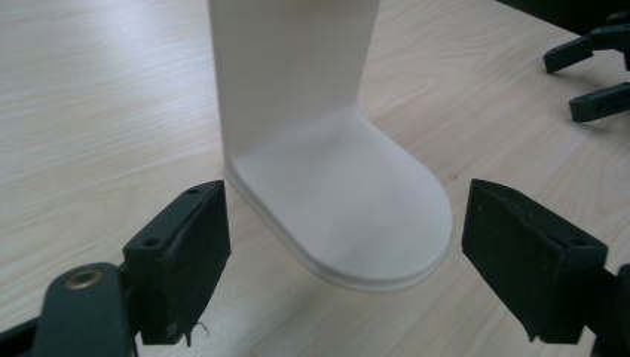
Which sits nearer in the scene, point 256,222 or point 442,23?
point 256,222

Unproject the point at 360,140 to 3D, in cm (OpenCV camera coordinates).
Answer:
(3.3, -2.8, 23.5)

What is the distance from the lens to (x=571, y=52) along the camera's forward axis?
1.071 ft

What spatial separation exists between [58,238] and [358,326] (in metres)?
0.155

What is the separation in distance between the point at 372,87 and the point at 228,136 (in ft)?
0.499

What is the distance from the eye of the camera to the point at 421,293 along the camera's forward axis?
0.162 meters

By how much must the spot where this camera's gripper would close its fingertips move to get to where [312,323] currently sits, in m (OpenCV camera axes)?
(-0.011, 0.059, 0.034)

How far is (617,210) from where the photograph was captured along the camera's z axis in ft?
0.695

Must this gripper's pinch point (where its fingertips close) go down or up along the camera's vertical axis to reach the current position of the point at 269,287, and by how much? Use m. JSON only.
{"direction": "down", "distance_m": 0.046}

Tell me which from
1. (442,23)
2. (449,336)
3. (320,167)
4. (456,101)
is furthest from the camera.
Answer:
(442,23)

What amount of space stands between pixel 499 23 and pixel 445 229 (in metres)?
0.386

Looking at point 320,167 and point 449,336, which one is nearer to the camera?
point 449,336

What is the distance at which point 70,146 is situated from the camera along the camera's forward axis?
0.205 m

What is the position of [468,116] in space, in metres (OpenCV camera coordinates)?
(0.131, -0.053, 0.274)

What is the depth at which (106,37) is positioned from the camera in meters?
0.303

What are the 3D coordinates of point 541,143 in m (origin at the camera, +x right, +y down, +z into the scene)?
(0.184, -0.029, 0.260)

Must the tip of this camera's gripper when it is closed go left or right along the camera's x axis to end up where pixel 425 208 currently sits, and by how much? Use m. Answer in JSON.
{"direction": "right", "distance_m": 0.058}

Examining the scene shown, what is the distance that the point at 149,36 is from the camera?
314 millimetres

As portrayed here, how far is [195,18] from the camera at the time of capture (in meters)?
0.355

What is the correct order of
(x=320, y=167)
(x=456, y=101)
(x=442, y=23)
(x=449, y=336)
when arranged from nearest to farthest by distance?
(x=449, y=336) < (x=320, y=167) < (x=456, y=101) < (x=442, y=23)

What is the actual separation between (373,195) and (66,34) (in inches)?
12.69

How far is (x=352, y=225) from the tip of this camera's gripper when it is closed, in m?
0.074

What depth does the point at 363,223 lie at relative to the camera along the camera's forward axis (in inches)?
7.33

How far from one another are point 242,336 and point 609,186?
265 mm

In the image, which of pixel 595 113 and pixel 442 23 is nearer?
pixel 595 113

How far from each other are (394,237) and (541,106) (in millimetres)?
229

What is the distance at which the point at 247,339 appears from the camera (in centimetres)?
14.0
